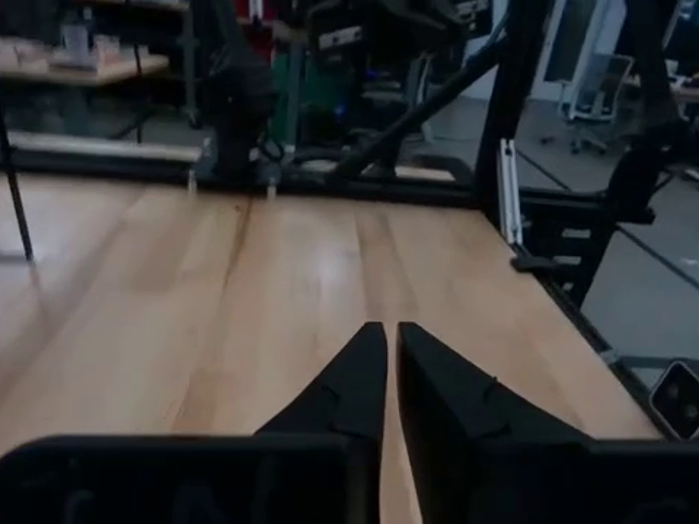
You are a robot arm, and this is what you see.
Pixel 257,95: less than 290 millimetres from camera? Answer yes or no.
No
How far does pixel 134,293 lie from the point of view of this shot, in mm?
It's roughly 421 millimetres from the lens.
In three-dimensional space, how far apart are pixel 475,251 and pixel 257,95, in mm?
My estimate is 336 millimetres.
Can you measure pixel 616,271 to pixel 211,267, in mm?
About 2338 millimetres.
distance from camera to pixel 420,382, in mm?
Close to 82 millimetres.
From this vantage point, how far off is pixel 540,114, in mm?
4572 millimetres.
